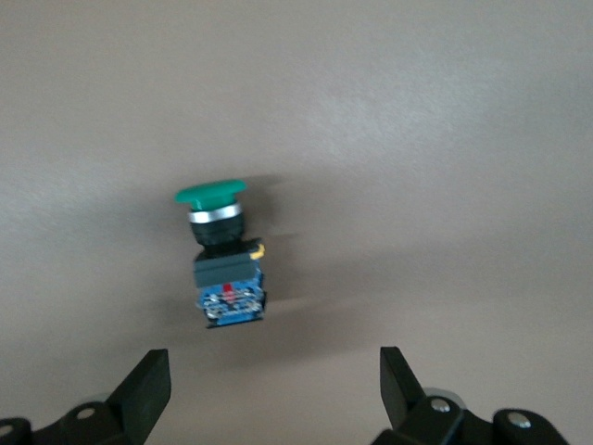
relative position of the button located at column 222, row 255 wrt fingertips in gripper coords 3.1 centimetres left; 3.7 centimetres up; 4.3 centimetres forward
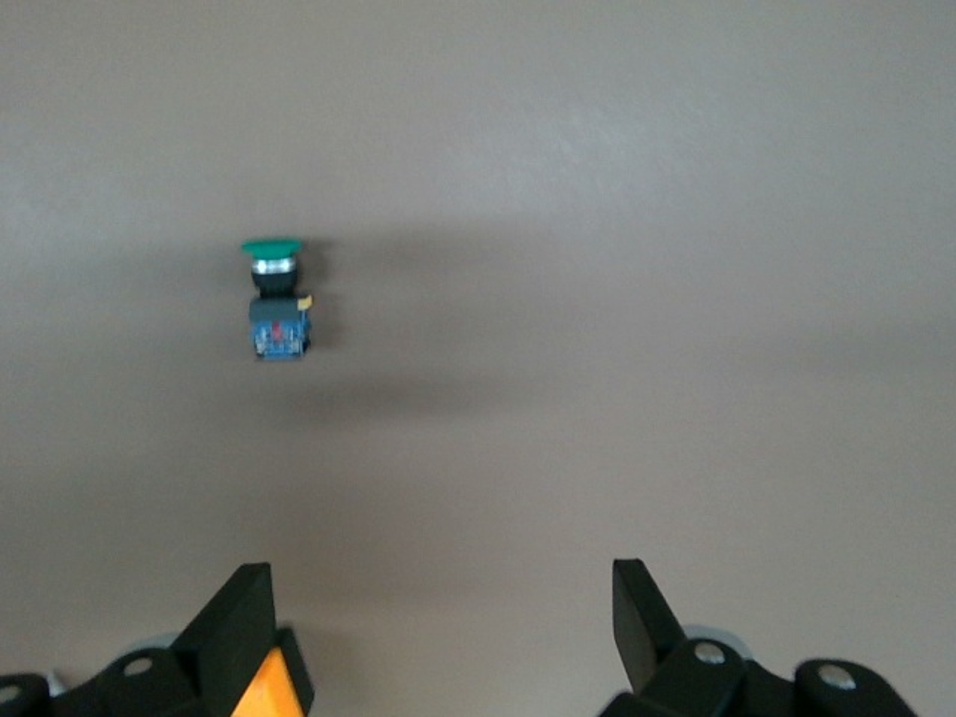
relative position of the button located at column 275, row 308 wrt fingertips in gripper coords 12.5 centimetres left; 6.8 centimetres up; 23.2 centimetres forward
